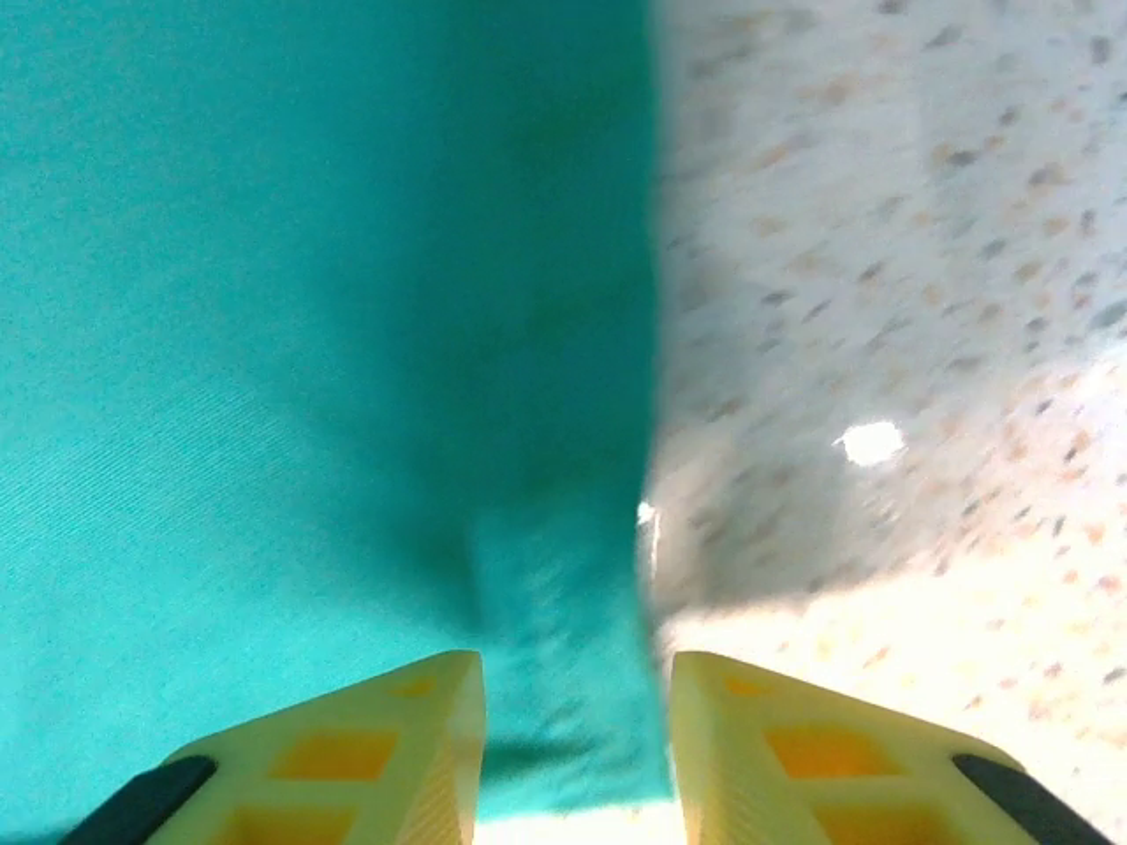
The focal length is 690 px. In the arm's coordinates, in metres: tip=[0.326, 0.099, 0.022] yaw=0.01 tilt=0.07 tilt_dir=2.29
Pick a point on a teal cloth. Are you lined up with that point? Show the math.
Teal cloth: pixel (326, 277)
Where the gripper would land: (579, 635)
Offset right in the image: about -0.029 m
Offset up in the image: about 0.052 m
Image right, in the arm's axes = (cos(yaw), sin(yaw)) = (cos(0.01), sin(0.01)) = (1.000, 0.010)
Image up, in the arm's axes = (-sin(yaw), cos(yaw)) = (-0.010, 1.000)
Move = offset right * image right + offset up * image up = -0.029 * (1.000, 0.010) + 0.052 * (-0.010, 1.000) = (-0.030, 0.052) m
Target = tip + move = (0.326, 0.099) + (-0.030, 0.052) = (0.296, 0.151) m
Length of the move = sqrt((-0.030)^2 + 0.052^2) = 0.060 m
Lined up (within 0.02 m)? 0.060 >= 0.02, so no
